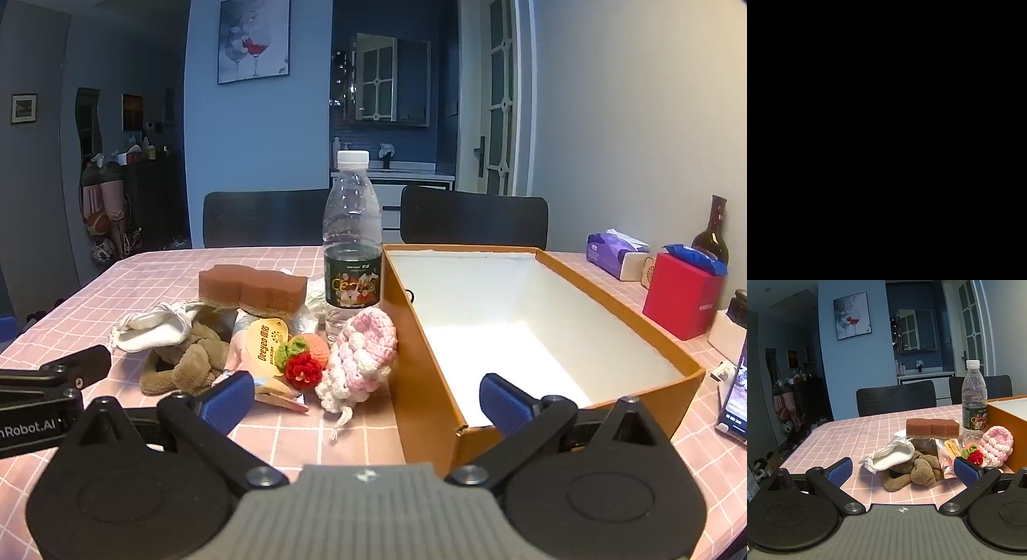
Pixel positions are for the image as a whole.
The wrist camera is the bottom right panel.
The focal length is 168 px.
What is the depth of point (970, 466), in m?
0.108
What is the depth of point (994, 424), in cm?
35.1
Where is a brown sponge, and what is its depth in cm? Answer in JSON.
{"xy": [932, 428], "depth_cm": 35.0}
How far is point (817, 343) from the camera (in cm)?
355.8
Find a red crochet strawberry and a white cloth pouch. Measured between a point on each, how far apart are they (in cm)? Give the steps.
Red crochet strawberry: pixel (975, 455), depth ≈ 29.9 cm
White cloth pouch: pixel (891, 457), depth ≈ 31.6 cm
Gap in the image plane ≈ 16.5 cm
Depth gap = 31.6 - 29.9 = 1.7 cm
Distance = √(gap in the image plane² + depth gap²) = √(16.5² + 1.7²) = 16.6 cm
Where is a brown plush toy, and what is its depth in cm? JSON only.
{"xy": [918, 474], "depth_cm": 28.7}
